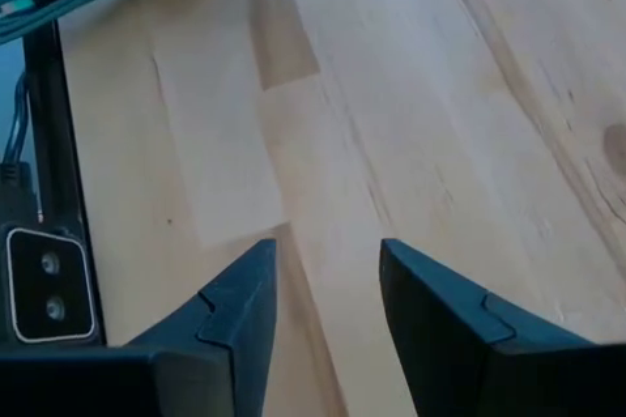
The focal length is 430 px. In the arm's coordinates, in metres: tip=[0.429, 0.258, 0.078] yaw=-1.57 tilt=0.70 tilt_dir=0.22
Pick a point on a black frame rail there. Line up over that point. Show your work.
Black frame rail there: pixel (34, 1)
Where the gripper would land: (351, 283)
Error right in the picture ≈ -0.171 m
Error up in the picture ≈ 0.154 m
Picture right, in the arm's axes = (cos(yaw), sin(yaw)) = (cos(-1.57), sin(-1.57)) = (0.001, -1.000)
Picture up, in the arm's axes = (-sin(yaw), cos(yaw)) = (1.000, 0.001)
Move = error right × picture right + error up × picture up = -0.171 × (0.001, -1.000) + 0.154 × (1.000, 0.001) = (0.154, 0.171) m
Target = tip + move = (0.429, 0.258) + (0.154, 0.171) = (0.583, 0.429) m
Length of the move = √(0.154² + 0.171²) = 0.230 m
Lined up to begin with (within 0.02 m)? 0.230 ≥ 0.02, so no
